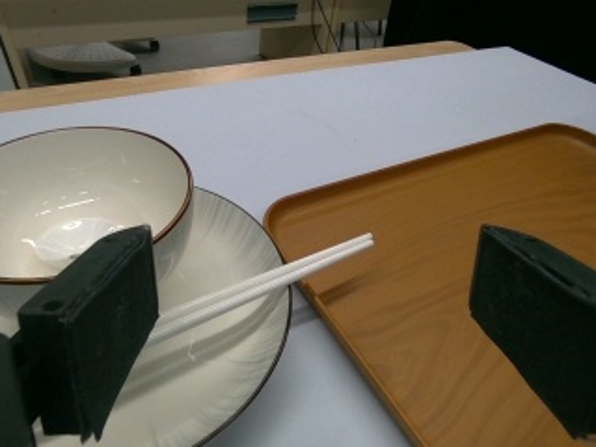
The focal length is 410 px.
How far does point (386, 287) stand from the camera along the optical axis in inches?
9.90

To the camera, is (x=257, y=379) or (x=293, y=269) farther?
(x=293, y=269)

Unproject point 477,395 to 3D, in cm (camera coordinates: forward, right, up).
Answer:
(20.7, 8.9, -8.6)

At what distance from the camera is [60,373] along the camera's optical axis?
60 mm

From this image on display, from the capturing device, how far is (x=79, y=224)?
0.217m

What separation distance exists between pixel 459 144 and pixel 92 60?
159.5 cm

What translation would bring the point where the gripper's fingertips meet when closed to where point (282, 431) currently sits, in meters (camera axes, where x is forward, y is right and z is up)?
(0.070, -0.010, -0.087)

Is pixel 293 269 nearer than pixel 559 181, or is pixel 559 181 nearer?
pixel 293 269

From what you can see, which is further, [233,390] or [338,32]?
[338,32]

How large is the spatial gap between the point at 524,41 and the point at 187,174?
1.103 metres

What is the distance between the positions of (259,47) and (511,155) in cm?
191.8

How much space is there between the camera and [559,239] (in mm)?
309

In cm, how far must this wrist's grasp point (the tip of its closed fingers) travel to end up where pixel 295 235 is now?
16.2

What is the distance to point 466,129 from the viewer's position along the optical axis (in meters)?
0.432

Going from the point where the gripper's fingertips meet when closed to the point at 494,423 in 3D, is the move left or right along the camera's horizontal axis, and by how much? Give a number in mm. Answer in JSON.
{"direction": "right", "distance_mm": 91}

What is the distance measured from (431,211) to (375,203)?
0.140 ft

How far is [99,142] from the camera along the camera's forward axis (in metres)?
0.219

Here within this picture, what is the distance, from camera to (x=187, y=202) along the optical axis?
7.13 inches

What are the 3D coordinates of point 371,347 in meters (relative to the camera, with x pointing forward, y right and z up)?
(0.219, 0.039, -0.066)

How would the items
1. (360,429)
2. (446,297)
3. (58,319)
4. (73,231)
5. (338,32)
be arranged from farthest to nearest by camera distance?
(338,32) → (446,297) → (73,231) → (360,429) → (58,319)

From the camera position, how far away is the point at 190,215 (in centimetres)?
19.1

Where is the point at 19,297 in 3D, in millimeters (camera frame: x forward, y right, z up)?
(143, -104, -27)

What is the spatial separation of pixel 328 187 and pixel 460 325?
0.428 ft

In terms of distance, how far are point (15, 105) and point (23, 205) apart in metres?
0.260

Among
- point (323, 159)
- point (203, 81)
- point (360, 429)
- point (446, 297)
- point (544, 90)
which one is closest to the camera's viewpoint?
point (360, 429)

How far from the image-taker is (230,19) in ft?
4.580

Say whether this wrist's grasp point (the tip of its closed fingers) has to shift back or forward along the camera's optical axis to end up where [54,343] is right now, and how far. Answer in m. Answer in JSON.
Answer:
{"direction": "back", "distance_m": 0.055}
